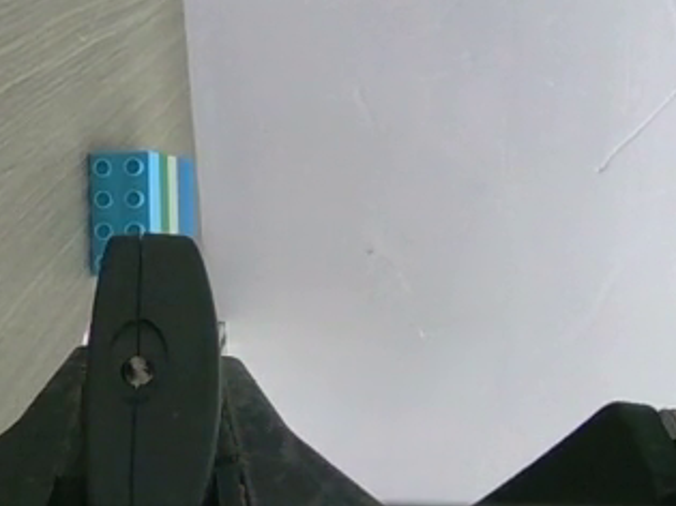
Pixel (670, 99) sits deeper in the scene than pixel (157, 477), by 63.9 centimetres.
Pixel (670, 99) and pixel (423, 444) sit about 34.5 centimetres from each other.
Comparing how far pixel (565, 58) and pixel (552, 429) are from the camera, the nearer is pixel (565, 58).
